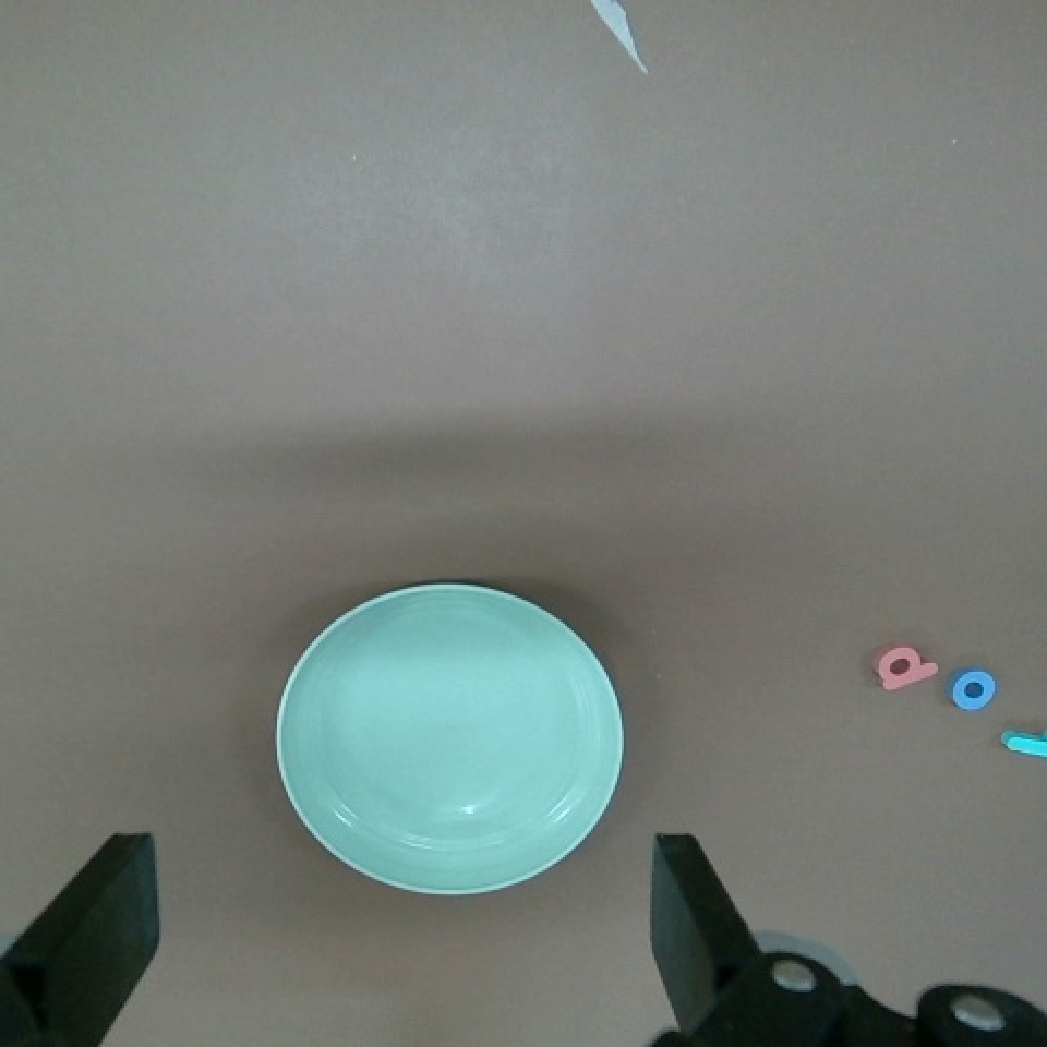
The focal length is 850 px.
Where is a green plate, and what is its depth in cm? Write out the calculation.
Pixel: (448, 720)
Edges: (278, 739), (622, 739)
Size in the image = 622 - 278 = 344 px
Real size ~ 19.8 cm
Distance = focal length * real size / size in the image = 850 * 19.8 / 344 = 48.9 cm
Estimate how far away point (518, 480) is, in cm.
46.9
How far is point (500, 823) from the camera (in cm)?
51.5
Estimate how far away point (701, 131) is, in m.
0.421
